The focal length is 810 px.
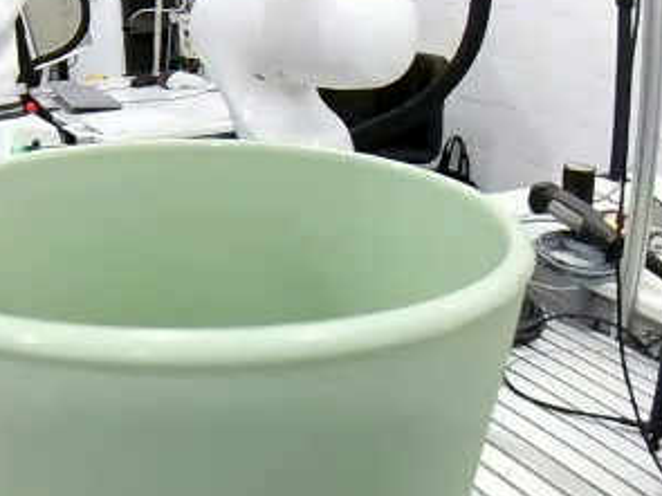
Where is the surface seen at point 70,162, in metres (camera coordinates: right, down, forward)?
(-0.040, -0.014, 0.122)

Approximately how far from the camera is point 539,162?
3088 millimetres

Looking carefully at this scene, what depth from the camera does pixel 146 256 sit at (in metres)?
0.133

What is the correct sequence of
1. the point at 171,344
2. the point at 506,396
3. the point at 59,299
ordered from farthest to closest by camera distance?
the point at 506,396
the point at 59,299
the point at 171,344

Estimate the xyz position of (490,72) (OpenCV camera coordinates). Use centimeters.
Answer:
(65.2, -70.9, 320.5)

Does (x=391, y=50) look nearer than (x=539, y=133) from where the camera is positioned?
Yes

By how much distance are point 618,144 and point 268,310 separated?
1451mm

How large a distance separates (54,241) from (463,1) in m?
3.289

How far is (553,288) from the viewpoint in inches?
39.64

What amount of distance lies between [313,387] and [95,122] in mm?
1932

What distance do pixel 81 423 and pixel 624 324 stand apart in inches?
36.78

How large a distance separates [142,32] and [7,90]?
2534 millimetres

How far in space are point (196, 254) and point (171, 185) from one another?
0.013 m

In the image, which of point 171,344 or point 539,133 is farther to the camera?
point 539,133

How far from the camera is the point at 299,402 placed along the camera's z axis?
0.066 metres

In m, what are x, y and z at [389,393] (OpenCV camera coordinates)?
(0.005, 0.013, 0.070)

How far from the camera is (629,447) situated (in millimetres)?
721

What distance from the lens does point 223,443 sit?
65mm

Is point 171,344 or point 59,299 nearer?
point 171,344

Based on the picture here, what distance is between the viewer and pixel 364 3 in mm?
687

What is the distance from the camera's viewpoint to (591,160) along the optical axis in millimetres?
2876

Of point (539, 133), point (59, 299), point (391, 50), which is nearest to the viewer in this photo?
point (59, 299)

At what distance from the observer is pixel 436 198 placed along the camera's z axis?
11.5 centimetres
